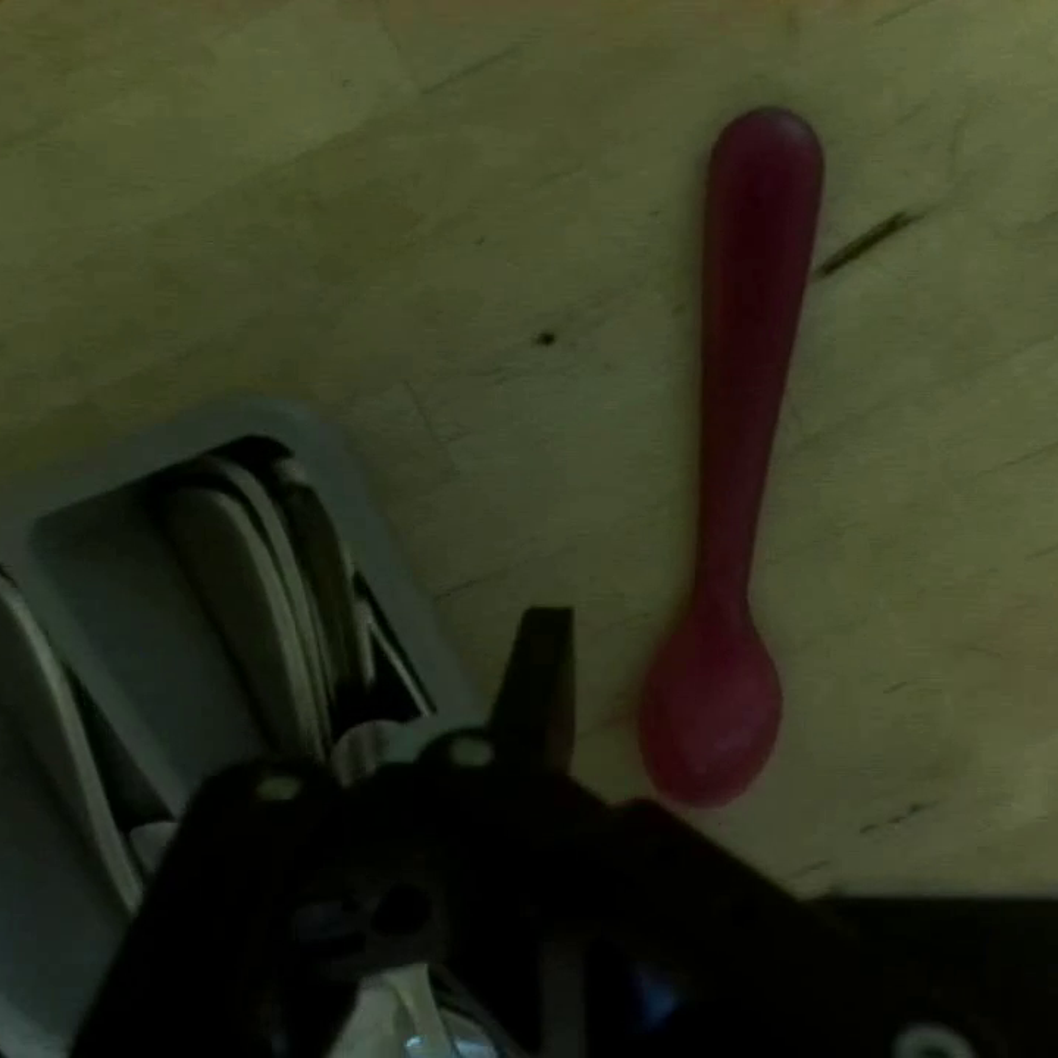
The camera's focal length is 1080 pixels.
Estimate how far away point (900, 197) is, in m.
0.21
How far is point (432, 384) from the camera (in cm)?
22.2
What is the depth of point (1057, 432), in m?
0.23
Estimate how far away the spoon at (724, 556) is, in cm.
24.1
